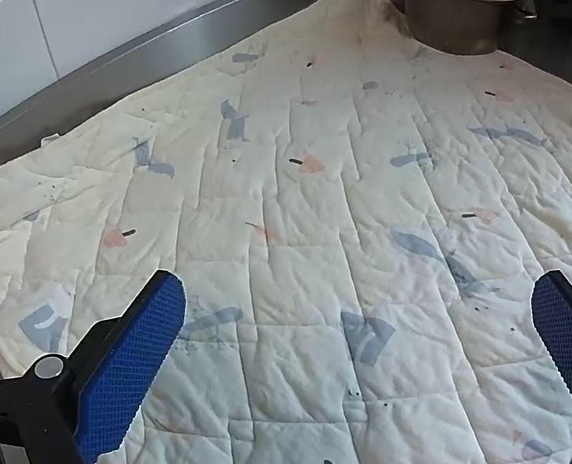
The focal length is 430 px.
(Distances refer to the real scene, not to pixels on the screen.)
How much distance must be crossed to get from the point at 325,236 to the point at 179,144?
0.210 metres

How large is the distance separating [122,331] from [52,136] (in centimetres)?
38.0

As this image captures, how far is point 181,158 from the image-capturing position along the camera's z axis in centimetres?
46.1

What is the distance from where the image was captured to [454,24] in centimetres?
53.1

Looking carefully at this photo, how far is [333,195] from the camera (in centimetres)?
40.4

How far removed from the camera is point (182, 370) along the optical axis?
30.5 centimetres

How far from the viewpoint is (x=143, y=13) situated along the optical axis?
0.428 meters

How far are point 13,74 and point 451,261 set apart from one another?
1.465 ft

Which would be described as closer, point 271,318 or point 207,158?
point 271,318

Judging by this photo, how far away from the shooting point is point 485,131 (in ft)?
1.452

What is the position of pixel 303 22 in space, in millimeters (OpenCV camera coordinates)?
(19, -303, 581)

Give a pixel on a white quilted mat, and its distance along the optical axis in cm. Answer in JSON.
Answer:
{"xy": [320, 205], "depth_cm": 39.9}

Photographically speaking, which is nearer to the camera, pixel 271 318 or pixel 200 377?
pixel 200 377

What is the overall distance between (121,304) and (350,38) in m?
0.508

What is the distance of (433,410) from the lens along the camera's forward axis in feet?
0.867

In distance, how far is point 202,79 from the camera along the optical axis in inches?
19.81

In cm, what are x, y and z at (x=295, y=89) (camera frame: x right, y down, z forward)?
(1.0, -18.1, 53.3)

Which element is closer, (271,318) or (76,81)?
(271,318)
